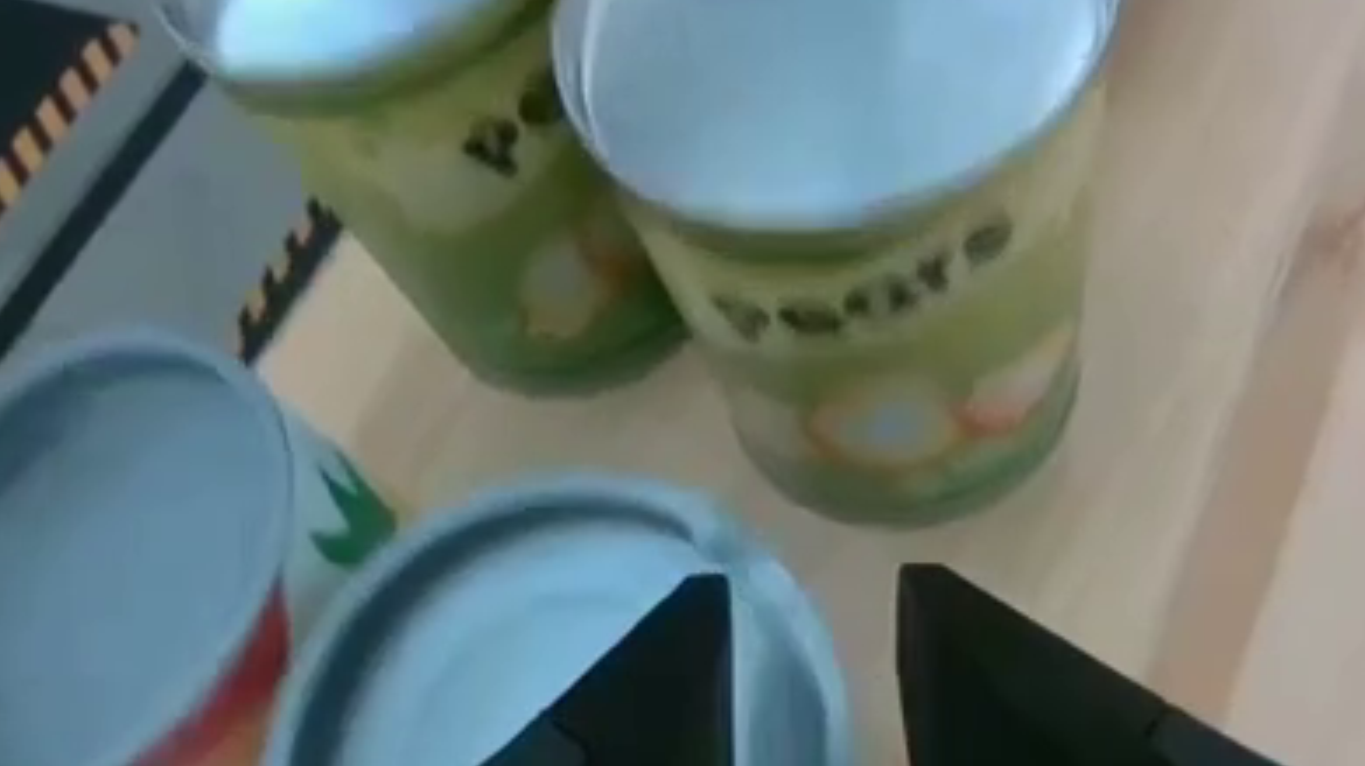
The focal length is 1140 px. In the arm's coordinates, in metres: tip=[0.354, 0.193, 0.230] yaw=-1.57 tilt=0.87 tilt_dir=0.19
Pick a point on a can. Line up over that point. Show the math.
Can: at (845, 117)
Spot straight below the gripper: (816, 634)
Offset right in the picture ≈ 0.008 m
Offset up in the picture ≈ 0.053 m
Picture right, in the arm's axes = (cos(yaw), sin(yaw)) = (cos(-1.57), sin(-1.57)) = (0.001, -1.000)
Picture up, in the arm's axes = (-sin(yaw), cos(yaw)) = (1.000, 0.001)
Move = offset right · picture right + offset up · picture up = 0.008 · (0.001, -1.000) + 0.053 · (1.000, 0.001) = (0.053, -0.008) m
Goal = tip + move = (0.354, 0.193) + (0.053, -0.008) = (0.407, 0.185) m
Distance to move = √(0.053² + (-0.008)²) = 0.054 m
Already lined up (within 0.02 m)? 0.054 ≥ 0.02, so no
